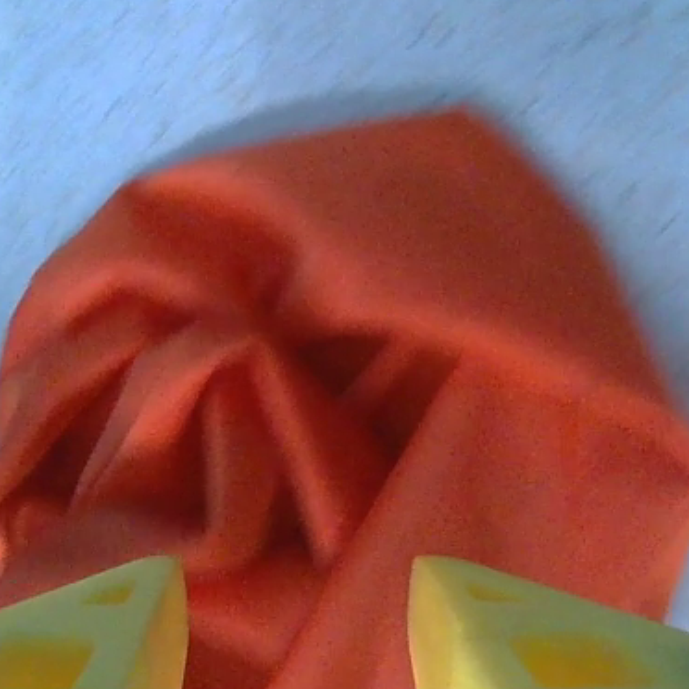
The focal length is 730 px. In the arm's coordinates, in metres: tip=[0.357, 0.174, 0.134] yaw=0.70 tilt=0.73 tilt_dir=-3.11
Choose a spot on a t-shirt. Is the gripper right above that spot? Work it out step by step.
T-shirt: pixel (432, 336)
Where the gripper would land: (528, 457)
Error right in the picture ≈ -0.019 m
Error up in the picture ≈ 0.029 m
Picture right, in the arm's axes = (cos(yaw), sin(yaw)) = (cos(0.70), sin(0.70)) = (0.765, 0.644)
Picture up, in the arm's axes = (-sin(yaw), cos(yaw)) = (-0.644, 0.765)
Move = error right * picture right + error up * picture up = -0.019 * (0.765, 0.644) + 0.029 * (-0.644, 0.765) = (-0.033, 0.010) m
Target = tip + move = (0.357, 0.174) + (-0.033, 0.010) = (0.324, 0.184) m
Length of the move = sqrt((-0.033)^2 + 0.010^2) = 0.034 m
Lined up (within 0.02 m)? 0.034 >= 0.02, so no
